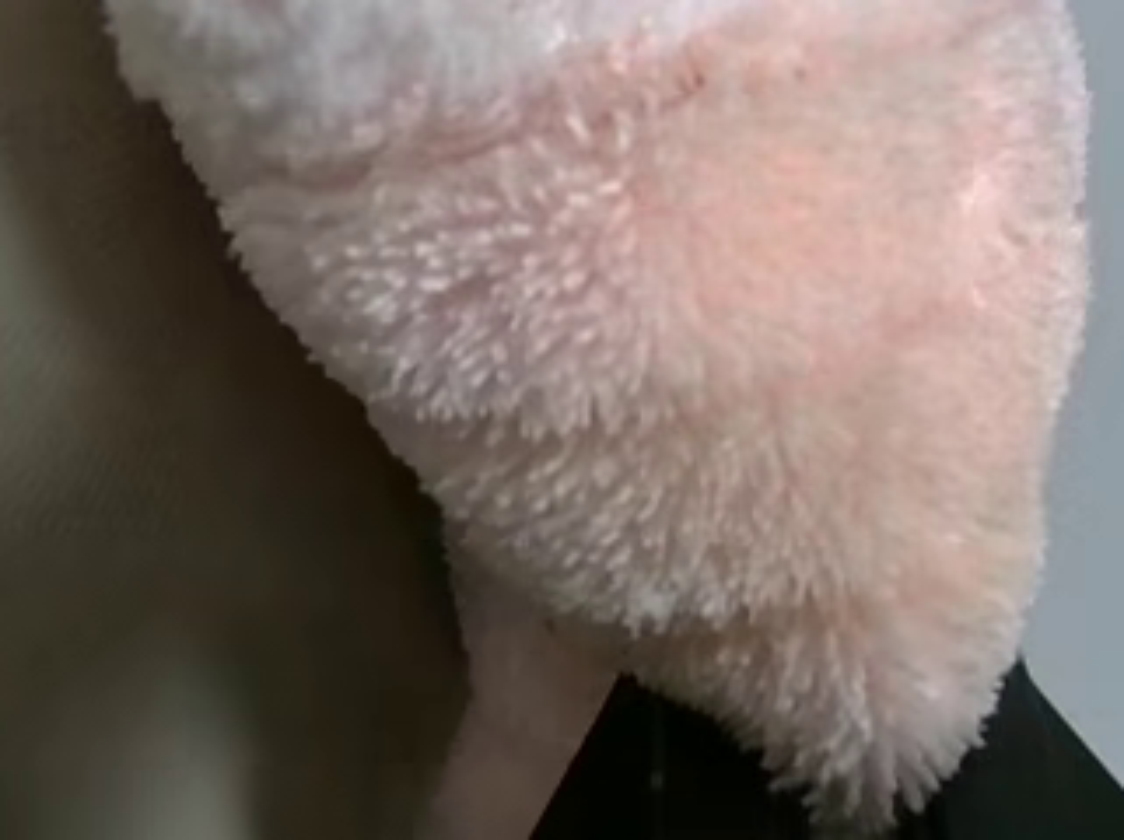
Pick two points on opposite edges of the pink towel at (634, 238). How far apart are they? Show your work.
Physical span ≈ 4.2 cm
Opposite edges: (307, 342), (1085, 97)
Span in the image = √((1085 - 307)² + (342 - 97)²) = 816 px
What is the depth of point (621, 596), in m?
0.065
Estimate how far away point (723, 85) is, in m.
0.061
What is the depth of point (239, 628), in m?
0.099
